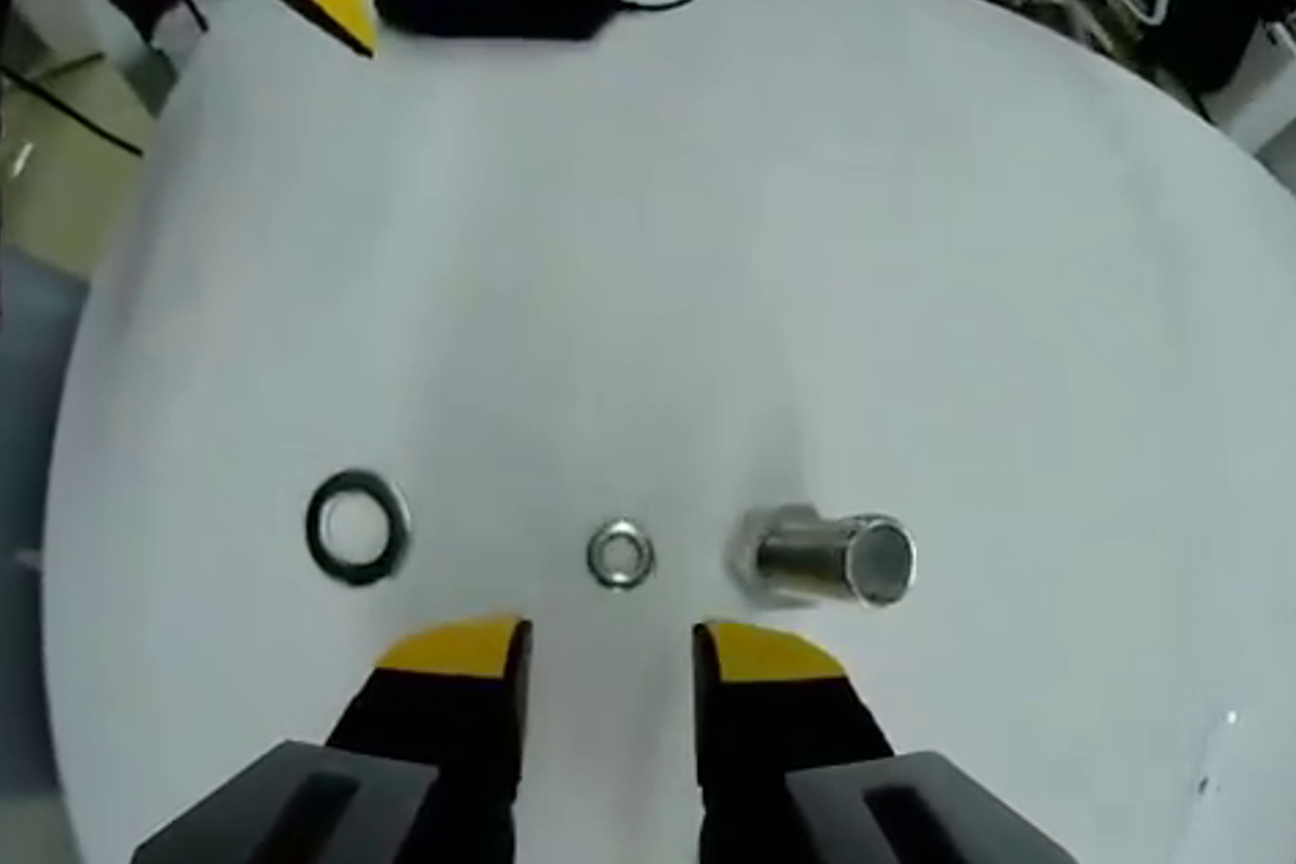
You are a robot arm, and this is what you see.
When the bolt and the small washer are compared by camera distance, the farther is the small washer.
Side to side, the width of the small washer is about 20 mm.
